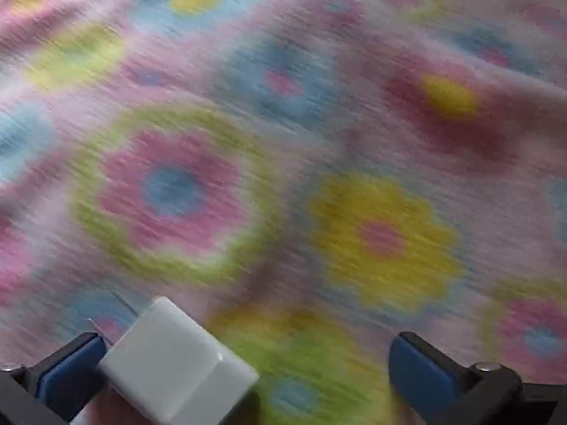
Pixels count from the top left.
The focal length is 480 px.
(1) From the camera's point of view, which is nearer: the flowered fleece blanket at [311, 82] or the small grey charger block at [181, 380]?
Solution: the small grey charger block
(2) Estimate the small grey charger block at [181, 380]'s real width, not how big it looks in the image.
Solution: approximately 3.7 centimeters
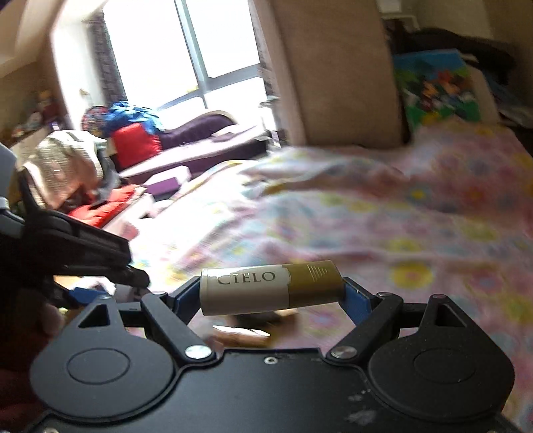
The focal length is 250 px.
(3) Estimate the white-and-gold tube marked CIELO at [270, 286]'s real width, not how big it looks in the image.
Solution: approximately 2.4 centimeters
